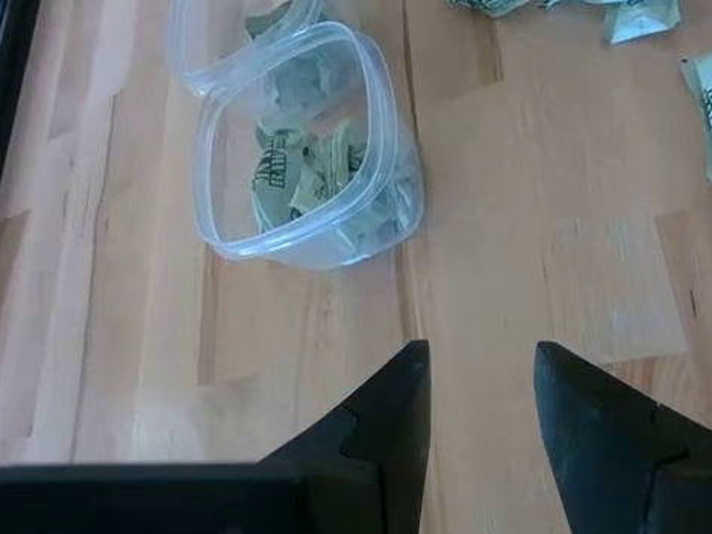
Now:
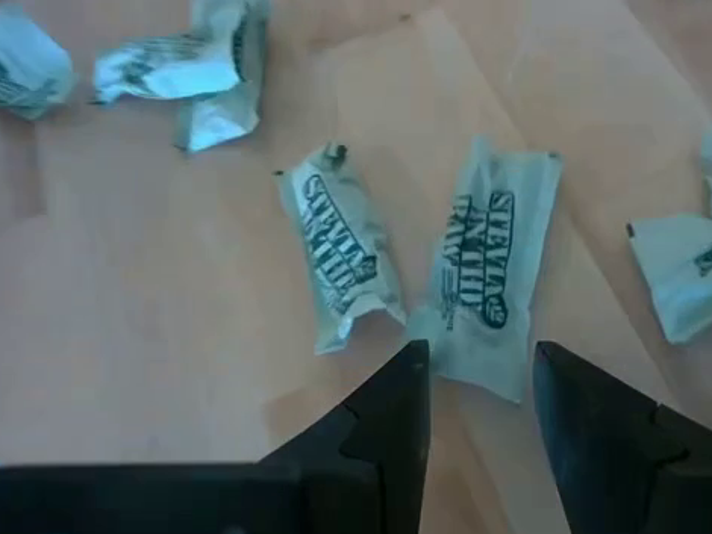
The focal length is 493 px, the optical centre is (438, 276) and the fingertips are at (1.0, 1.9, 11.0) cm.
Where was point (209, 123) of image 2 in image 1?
[634, 21]
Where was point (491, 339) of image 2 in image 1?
out of view
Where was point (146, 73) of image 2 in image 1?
out of view
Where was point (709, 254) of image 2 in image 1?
out of view
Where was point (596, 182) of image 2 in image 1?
out of view
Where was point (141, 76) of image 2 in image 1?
out of view
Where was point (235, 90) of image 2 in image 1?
out of view
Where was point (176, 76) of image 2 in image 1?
out of view
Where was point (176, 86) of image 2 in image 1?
out of view
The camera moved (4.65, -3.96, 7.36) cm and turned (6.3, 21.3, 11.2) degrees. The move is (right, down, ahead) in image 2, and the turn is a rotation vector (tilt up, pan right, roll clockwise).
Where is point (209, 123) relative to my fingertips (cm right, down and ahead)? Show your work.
Same point in image 1: (634, 21)
Lens distortion: small
Corrected for the turn = (634, 21) rotated by (-6.3, -21.3, -11.2) degrees = (396, 85)
Parallax in x = 396 - 209 = 187 px
Pixels from centre = 396 - 438 = -42 px
Depth = (focal length * move right - pixels from centre * move ahead) / parallax = (493 * 4.65 - (-42) * 7.36) / 187 = (2292.45 - (-309.12)) / 187 = 2601.57 / 187 = 13.9 cm
Right of the camera = (x - centre x) * depth / focal length = (209 - 438) * 13.9 / 493 = -6.5 cm
Down from the camera = (y - centre y) * depth / focal length = (123 - 276) * 13.9 / 493 = -4.3 cm
Offset = (right, down, depth) - fingertips = (-6.5, -4.3, 13.9) - (1.0, 1.9, 11.0) = (-7.5, -6.2, 2.9) cm
Would the fingertips close on that exact spot? no
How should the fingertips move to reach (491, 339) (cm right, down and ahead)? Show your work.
Same point in image 1: out of view, so can't triangulate
Depth ~ 10.9 cm
Right of the camera = (x - centre x) * depth / focal length = (491 - 438) * 10.9 / 493 = 1.2 cm
Down from the camera = (y - centre y) * depth / focal length = (339 - 276) * 10.9 / 493 = 1.4 cm
Offset = (right, down, depth) - fingertips = (1.2, 1.4, 10.9) - (1.0, 1.9, 11.0) = (0.2, -0.5, -0.1) cm
Would the fingertips close on that exact spot? yes
